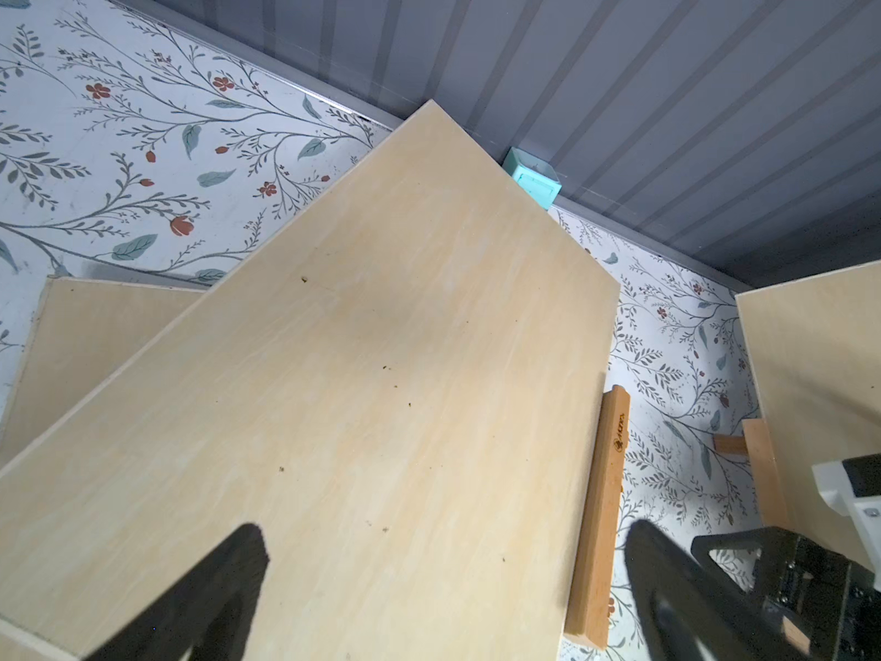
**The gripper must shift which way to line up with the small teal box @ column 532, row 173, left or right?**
Pretty sure it's right.

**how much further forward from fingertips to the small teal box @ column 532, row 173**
380 mm more.

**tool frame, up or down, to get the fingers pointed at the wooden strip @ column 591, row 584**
Shift down.

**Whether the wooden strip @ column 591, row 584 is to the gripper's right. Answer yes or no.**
Yes.

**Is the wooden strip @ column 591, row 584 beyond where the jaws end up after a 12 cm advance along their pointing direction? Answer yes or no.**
No.

